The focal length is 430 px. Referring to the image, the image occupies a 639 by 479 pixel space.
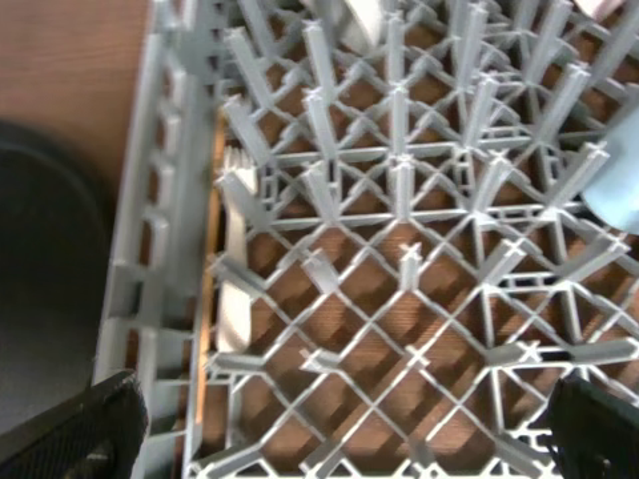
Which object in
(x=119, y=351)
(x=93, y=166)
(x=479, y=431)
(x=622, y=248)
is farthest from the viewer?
(x=93, y=166)

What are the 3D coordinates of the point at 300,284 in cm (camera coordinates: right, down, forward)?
(-1.4, 3.4, 32.8)

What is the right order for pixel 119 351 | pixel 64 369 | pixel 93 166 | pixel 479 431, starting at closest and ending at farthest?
pixel 119 351 → pixel 479 431 → pixel 64 369 → pixel 93 166

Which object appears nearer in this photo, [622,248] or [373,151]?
[622,248]

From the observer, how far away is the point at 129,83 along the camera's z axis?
42.2cm

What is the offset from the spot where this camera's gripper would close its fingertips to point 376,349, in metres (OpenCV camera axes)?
(0.034, 0.043, 0.209)

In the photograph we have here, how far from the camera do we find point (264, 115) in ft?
1.211

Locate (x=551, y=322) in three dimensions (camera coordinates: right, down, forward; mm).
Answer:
(158, 57, 283)

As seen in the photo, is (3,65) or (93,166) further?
(3,65)

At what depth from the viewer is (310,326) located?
1.039ft

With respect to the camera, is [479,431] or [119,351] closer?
[119,351]

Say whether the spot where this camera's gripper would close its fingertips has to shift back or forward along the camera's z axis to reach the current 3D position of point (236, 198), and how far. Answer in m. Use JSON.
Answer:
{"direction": "forward", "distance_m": 0.189}

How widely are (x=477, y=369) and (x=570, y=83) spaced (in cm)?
19.1

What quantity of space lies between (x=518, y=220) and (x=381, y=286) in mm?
108

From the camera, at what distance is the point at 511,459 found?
22.8 cm

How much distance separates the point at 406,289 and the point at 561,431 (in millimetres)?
199

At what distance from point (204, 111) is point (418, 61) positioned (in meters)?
0.178

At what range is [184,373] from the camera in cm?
31.4

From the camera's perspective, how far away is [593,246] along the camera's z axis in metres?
0.225

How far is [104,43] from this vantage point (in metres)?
0.445

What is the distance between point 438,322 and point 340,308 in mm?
71

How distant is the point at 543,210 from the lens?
293 mm

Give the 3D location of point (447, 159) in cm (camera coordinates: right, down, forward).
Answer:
(10.0, -6.3, 32.9)

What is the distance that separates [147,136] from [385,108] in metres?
0.180

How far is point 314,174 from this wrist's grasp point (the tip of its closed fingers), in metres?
0.175

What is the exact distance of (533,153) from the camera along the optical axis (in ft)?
1.044

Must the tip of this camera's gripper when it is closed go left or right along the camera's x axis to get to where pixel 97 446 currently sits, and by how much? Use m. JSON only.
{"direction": "left", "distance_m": 0.046}
